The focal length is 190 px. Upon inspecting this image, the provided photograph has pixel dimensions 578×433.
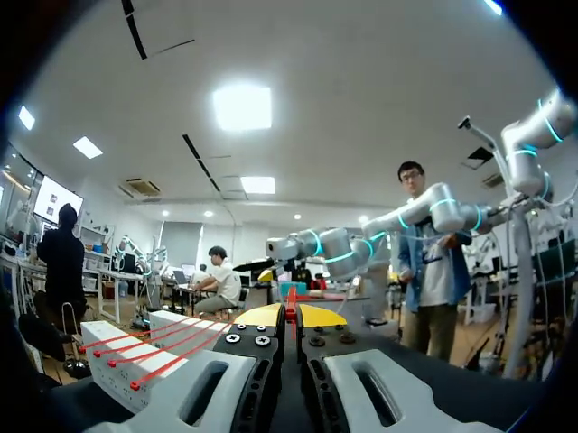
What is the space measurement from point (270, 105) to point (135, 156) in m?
2.409

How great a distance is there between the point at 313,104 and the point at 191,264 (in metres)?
5.378

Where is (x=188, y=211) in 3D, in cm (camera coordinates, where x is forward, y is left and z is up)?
(456.0, 279.9, 31.6)

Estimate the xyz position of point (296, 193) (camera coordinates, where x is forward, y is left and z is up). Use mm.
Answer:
(3846, -69, 605)

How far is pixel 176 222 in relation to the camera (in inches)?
215.80

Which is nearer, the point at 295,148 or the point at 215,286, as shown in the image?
the point at 215,286

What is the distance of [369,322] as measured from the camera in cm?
208.3

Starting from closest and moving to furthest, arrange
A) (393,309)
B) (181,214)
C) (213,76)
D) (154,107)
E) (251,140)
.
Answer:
(213,76)
(154,107)
(251,140)
(393,309)
(181,214)

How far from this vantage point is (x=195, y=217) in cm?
506.0

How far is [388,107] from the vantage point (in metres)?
1.611

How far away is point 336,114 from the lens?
1.826 meters

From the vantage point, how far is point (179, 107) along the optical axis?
156.9 centimetres

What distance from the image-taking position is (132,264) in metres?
3.144

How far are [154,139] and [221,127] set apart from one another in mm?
1069

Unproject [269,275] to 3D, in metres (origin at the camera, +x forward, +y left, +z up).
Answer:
(0.507, 0.065, -0.143)

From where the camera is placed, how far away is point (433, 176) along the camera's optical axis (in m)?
2.803

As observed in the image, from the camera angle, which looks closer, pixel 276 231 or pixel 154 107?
pixel 154 107

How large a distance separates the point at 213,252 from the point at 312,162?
1.934 m

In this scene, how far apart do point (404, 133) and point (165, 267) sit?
4.150 m

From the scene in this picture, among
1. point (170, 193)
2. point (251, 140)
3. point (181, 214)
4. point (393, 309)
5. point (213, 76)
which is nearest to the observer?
point (213, 76)

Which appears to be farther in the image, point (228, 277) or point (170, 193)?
point (170, 193)

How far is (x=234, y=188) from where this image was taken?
3.607 metres

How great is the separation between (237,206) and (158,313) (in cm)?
411.4
